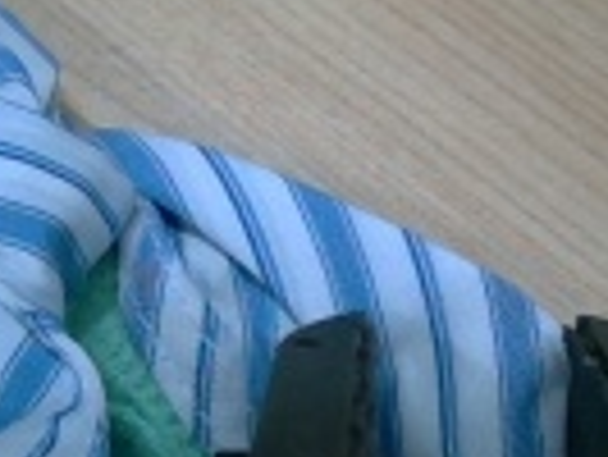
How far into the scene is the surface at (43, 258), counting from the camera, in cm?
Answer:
9.3 cm
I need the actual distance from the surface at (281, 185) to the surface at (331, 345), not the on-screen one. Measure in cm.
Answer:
2.1 cm
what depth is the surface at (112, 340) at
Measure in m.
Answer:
0.102 m
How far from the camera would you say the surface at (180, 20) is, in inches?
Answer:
5.5 in
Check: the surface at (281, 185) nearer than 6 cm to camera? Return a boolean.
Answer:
false
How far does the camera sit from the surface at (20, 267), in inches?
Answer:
3.6 in
